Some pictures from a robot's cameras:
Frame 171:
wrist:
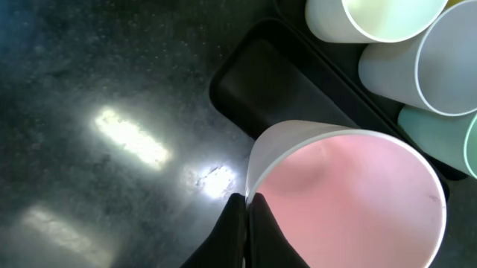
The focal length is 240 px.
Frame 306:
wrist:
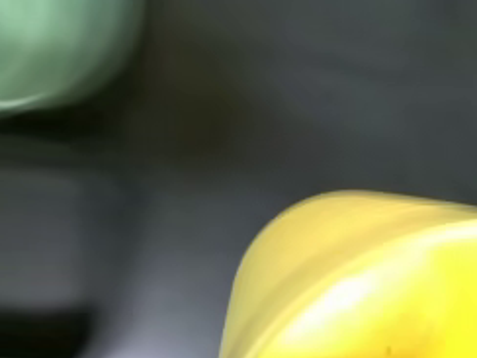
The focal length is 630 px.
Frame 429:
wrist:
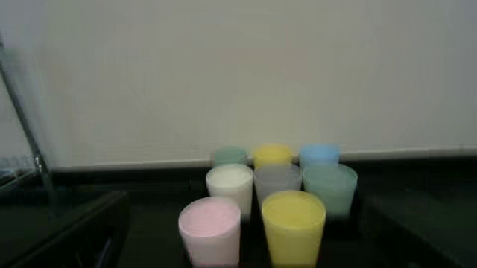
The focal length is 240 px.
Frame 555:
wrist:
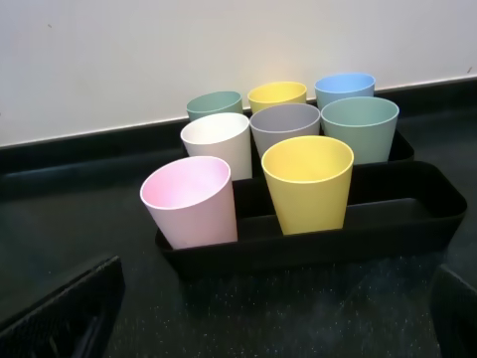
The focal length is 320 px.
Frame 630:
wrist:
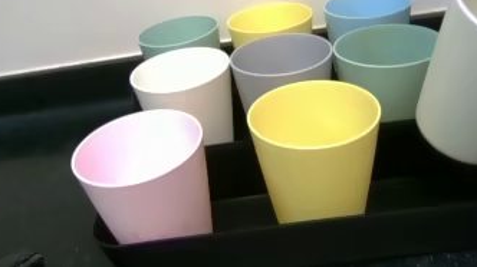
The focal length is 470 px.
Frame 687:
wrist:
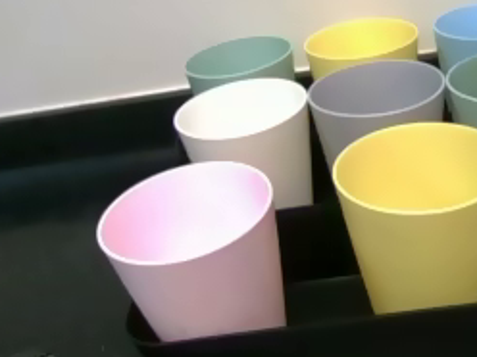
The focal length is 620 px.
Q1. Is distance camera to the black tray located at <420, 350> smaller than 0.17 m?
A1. no

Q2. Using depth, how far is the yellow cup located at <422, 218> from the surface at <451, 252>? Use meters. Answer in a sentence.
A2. The distance of the yellow cup located at <422, 218> from the surface at <451, 252> is about 0.026 m.

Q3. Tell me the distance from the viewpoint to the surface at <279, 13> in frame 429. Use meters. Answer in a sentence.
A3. The surface at <279, 13> in frame 429 appears at a camera distance of 0.493 m.

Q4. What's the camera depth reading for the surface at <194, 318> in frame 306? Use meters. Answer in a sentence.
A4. Relative to the camera, the surface at <194, 318> in frame 306 sits at a depth of 0.310 m.

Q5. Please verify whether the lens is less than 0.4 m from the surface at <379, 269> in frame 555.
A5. yes

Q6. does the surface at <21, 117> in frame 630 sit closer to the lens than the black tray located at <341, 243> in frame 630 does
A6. no

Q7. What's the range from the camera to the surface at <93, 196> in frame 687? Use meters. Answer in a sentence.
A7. The surface at <93, 196> in frame 687 appears at a camera distance of 0.530 m.

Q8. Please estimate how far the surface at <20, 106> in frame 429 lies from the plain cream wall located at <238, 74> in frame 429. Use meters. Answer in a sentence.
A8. The straight-line distance between the surface at <20, 106> in frame 429 and the plain cream wall located at <238, 74> in frame 429 is 0.541 m.

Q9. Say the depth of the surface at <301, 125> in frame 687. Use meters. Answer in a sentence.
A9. Measured from the camera, the surface at <301, 125> in frame 687 is 0.367 m away.

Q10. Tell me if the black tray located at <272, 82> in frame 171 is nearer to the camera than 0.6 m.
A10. yes

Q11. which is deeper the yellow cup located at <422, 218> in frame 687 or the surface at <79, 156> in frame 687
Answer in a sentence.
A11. Of the yellow cup located at <422, 218> in frame 687 and the surface at <79, 156> in frame 687, the more remote from the camera is the surface at <79, 156> in frame 687.

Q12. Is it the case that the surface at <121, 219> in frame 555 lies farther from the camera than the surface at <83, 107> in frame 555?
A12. no

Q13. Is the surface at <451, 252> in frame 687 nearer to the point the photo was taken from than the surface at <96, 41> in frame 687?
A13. yes

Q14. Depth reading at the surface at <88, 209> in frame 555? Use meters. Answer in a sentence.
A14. In camera coordinates, the surface at <88, 209> in frame 555 has a depth of 0.458 m.

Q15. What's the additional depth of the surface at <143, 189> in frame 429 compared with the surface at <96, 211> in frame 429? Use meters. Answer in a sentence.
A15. The depth of the surface at <143, 189> in frame 429 minus the depth of the surface at <96, 211> in frame 429 comes out to 0.523 m.

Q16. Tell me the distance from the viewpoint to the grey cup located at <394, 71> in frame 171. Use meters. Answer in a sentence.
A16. Judging by eye, the grey cup located at <394, 71> in frame 171 is 0.192 m from the camera.

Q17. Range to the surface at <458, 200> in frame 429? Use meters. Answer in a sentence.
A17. The z-distance from the camera to the surface at <458, 200> in frame 429 is 0.443 m.

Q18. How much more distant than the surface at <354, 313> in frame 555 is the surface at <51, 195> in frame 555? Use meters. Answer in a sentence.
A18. Relative to the camera, the surface at <51, 195> in frame 555 is deeper than the surface at <354, 313> in frame 555 by 0.264 m.

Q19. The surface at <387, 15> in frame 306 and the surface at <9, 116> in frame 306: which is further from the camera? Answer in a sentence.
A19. Comparing the surface at <387, 15> in frame 306 with the surface at <9, 116> in frame 306, the object at greater depth is the surface at <387, 15> in frame 306.

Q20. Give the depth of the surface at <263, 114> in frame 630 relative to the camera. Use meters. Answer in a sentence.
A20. Seen from the camera, the surface at <263, 114> in frame 630 lies at a depth of 0.306 m.

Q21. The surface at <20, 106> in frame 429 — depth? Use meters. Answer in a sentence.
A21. In camera coordinates, the surface at <20, 106> in frame 429 has a depth of 0.587 m.

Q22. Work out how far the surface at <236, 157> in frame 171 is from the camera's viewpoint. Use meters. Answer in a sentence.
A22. The z-distance from the camera to the surface at <236, 157> in frame 171 is 0.261 m.

